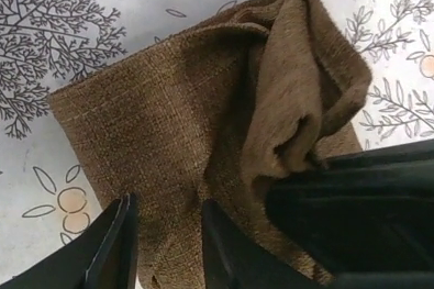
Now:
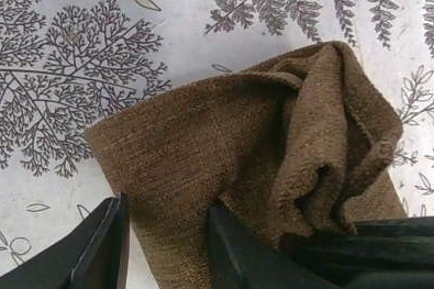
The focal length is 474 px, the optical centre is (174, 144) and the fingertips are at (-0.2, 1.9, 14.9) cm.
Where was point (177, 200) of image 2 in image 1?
[156, 161]
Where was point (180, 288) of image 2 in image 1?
[155, 244]
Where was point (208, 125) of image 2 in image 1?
[183, 86]
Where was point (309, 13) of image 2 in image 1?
out of view
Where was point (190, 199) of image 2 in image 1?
[170, 160]
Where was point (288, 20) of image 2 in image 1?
out of view
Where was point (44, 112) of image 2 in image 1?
out of view
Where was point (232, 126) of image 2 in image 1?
[206, 85]
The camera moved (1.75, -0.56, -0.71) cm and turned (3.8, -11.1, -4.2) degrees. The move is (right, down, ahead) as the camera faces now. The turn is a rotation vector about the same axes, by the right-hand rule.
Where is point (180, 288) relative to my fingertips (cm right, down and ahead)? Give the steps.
In image 1: (155, 244)
Lens distortion: small
With the camera's turn undone = (155, 244) rotated by (-3.8, 11.1, 4.2) degrees = (239, 280)
Parallax in x = 239 - 180 = 59 px
Pixels from centre = 239 - 174 = 65 px
Depth = (focal length * move right - pixels from centre * move ahead) / parallax = (474 * 1.75 - 65 * (-0.71)) / 59 = (829.5 - (-46.15)) / 59 = 875.65 / 59 = 14.8 cm
Right of the camera = (x - centre x) * depth / focal length = (180 - 174) * 14.8 / 474 = 0.2 cm
Down from the camera = (y - centre y) * depth / focal length = (288 - 144) * 14.8 / 474 = 4.5 cm
From the fingertips = (right, down, depth) - fingertips = (0.2, 4.5, 14.8) - (-0.2, 1.9, 14.9) = (0.4, 2.6, -0.1) cm
Between the fingers? maybe
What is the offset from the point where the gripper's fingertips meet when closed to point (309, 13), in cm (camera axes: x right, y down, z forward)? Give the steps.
In image 1: out of view, so can't triangulate
Depth by eye ~ 16.4 cm
Right of the camera = (x - centre x) * depth / focal length = (309 - 174) * 16.4 / 474 = 4.7 cm
Down from the camera = (y - centre y) * depth / focal length = (13 - 144) * 16.4 / 474 = -4.5 cm
From the fingertips = (right, down, depth) - fingertips = (4.7, -4.5, 16.4) - (-0.2, 1.9, 14.9) = (4.9, -6.4, 1.5) cm
Between the fingers? no
